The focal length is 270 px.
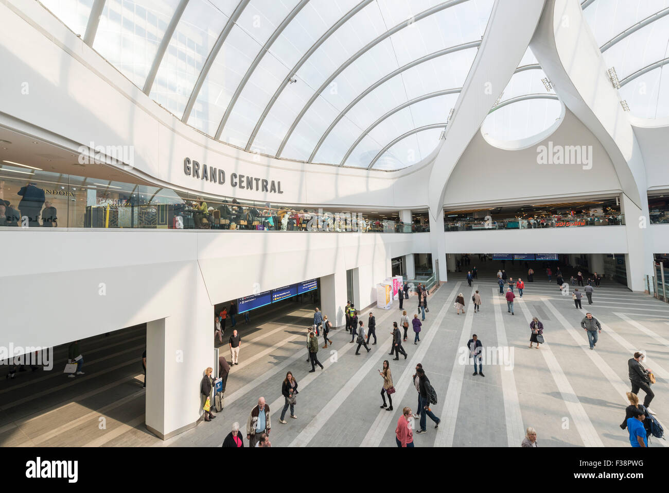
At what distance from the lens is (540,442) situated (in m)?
5.26

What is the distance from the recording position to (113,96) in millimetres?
8336

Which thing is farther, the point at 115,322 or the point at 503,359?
the point at 503,359

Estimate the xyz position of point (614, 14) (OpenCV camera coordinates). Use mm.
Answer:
(14324, -11886, 13922)

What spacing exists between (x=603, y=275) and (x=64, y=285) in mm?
35392

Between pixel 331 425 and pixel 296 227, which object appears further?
pixel 296 227

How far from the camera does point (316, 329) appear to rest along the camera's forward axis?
10.7 metres

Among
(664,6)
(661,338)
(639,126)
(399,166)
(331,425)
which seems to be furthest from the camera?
(399,166)

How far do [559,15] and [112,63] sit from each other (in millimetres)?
15790

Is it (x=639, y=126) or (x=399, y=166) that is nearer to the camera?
(x=639, y=126)

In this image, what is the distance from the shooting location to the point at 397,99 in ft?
71.8

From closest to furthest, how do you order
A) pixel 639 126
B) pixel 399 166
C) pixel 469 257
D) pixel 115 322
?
1. pixel 115 322
2. pixel 639 126
3. pixel 399 166
4. pixel 469 257

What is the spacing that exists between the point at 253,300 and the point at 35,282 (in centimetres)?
606

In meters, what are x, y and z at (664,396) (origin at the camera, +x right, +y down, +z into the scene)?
(8.09, 3.67, 6.67)

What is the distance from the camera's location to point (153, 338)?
621 cm

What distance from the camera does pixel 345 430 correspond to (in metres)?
5.93

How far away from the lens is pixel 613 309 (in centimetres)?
1430

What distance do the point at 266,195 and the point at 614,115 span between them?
21.7 m

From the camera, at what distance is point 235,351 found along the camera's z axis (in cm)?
950

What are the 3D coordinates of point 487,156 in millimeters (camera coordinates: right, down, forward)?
(12716, -7437, 22578)

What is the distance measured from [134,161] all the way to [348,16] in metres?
12.9

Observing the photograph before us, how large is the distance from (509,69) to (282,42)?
1103 centimetres

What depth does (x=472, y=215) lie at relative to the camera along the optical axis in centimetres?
3288
